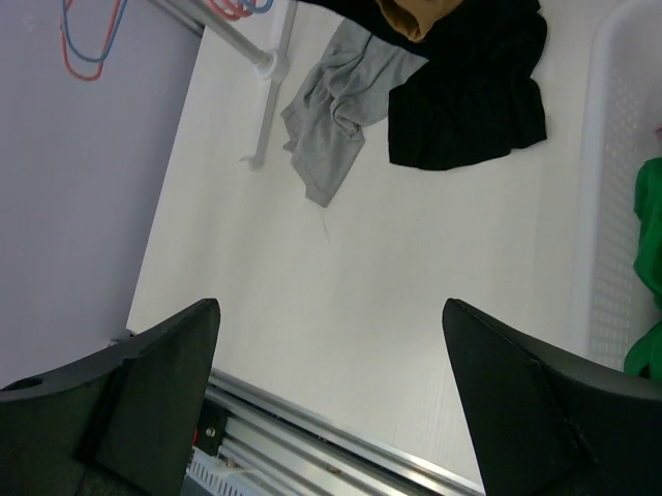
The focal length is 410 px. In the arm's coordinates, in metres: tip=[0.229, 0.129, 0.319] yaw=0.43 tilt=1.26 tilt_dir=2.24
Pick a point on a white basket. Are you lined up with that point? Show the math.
White basket: pixel (612, 312)
Spot straight below the gripper: (525, 352)
Gap right in the picture ~ 0.078 m
Gap up in the picture ~ 0.022 m
Picture right, in the arm's axes = (cos(yaw), sin(yaw)) = (cos(0.43), sin(0.43)) = (0.909, 0.417)
Picture up, in the arm's axes = (-sin(yaw), cos(yaw)) = (-0.417, 0.909)
Move = gap right * picture right + gap up * picture up = 0.078 * (0.909, 0.417) + 0.022 * (-0.417, 0.909) = (0.062, 0.053) m
Goal = tip + move = (0.229, 0.129) + (0.062, 0.053) = (0.291, 0.182) m
Length of the move = sqrt(0.062**2 + 0.053**2) = 0.082 m
Lined up (within 0.02 m)? 0.082 >= 0.02, so no
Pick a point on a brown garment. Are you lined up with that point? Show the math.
Brown garment: pixel (412, 18)
Spot straight below the gripper: (525, 352)
Gap right in the picture ~ -0.022 m
Gap up in the picture ~ 0.293 m
Picture right, in the arm's axes = (cos(yaw), sin(yaw)) = (cos(0.43), sin(0.43)) = (0.909, 0.417)
Picture up, in the arm's axes = (-sin(yaw), cos(yaw)) = (-0.417, 0.909)
Move = gap right * picture right + gap up * picture up = -0.022 * (0.909, 0.417) + 0.293 * (-0.417, 0.909) = (-0.142, 0.257) m
Goal = tip + move = (0.229, 0.129) + (-0.142, 0.257) = (0.087, 0.386) m
Length of the move = sqrt((-0.142)**2 + 0.257**2) = 0.294 m
Lined up (within 0.02 m)? 0.294 >= 0.02, so no
